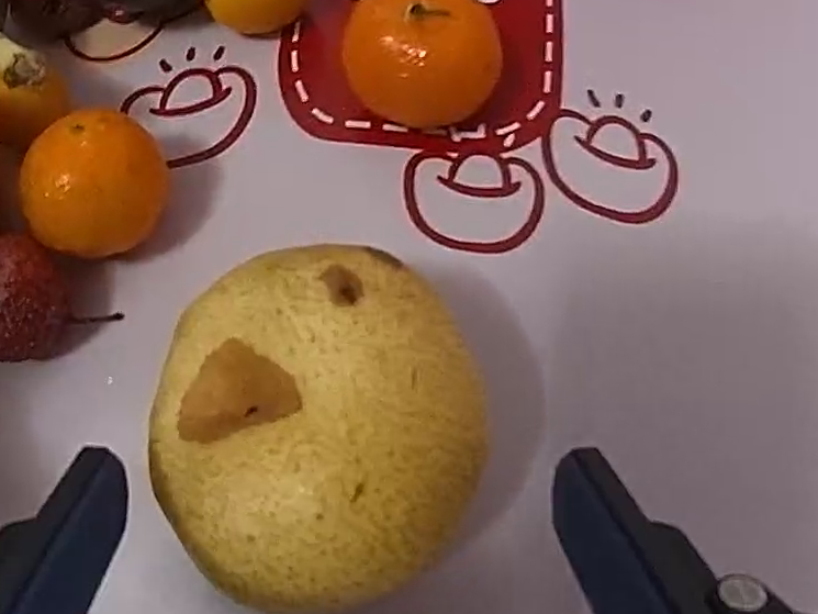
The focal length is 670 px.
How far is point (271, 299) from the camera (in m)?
0.118
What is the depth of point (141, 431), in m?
0.165
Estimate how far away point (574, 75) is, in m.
0.200
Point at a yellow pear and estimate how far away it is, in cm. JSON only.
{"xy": [315, 424], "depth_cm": 10.6}
